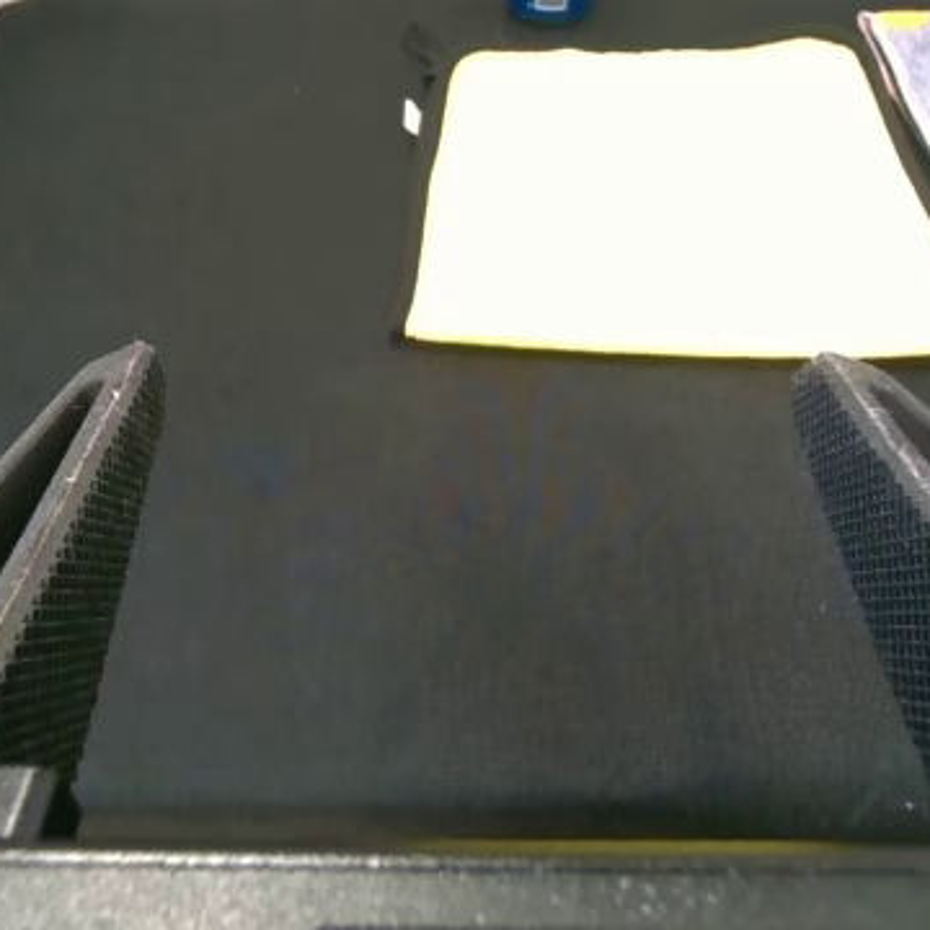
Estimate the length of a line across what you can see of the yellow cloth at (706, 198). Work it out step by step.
Actual size ≈ 29.0 cm
Edges: (430, 198), (915, 198)
Size in the image = 915 - 430 = 485 px
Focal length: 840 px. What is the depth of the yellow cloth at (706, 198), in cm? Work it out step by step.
Depth = focal length · actual size / size in the image = 840 · 29.0 / 485 = 50.2 cm
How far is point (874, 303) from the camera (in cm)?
44.0
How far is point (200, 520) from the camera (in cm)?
36.1
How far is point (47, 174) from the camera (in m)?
0.52
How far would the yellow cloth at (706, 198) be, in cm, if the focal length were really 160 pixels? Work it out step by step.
Depth = focal length · actual size / size in the image = 160 · 29.0 / 485 = 9.6 cm
